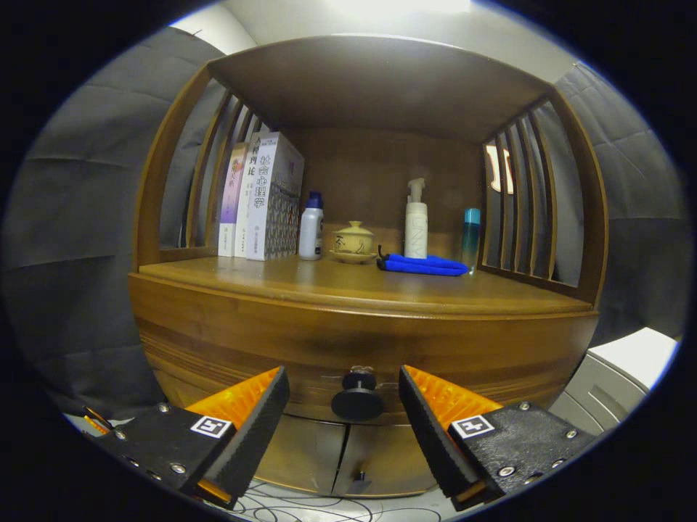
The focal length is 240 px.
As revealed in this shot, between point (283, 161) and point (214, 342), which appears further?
point (283, 161)

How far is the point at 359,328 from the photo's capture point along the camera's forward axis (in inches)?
6.52

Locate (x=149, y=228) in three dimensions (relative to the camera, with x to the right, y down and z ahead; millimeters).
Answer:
(-236, -48, 207)

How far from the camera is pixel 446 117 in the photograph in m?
0.38

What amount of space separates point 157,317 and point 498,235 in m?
0.59

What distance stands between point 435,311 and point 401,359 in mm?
50

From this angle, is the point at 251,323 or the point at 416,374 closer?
the point at 416,374

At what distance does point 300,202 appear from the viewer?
52.2 centimetres

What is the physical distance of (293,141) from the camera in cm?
51.1

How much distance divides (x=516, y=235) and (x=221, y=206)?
52.2cm

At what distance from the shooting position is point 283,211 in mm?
413

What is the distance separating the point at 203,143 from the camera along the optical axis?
27.8cm

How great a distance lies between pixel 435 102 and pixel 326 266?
1.336ft

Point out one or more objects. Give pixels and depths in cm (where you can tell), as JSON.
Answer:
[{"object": "saucer", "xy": [353, 258], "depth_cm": 40.9}, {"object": "blue cap", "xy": [315, 200], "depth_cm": 40.7}, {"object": "bench", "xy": [337, 283]}, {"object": "drawer knob", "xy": [357, 395], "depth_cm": 12.9}]

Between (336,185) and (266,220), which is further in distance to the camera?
(336,185)

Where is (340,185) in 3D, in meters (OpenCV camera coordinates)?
(-0.018, -0.196, 0.515)

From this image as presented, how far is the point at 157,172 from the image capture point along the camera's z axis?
0.643 feet

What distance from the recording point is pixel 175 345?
18.2 centimetres
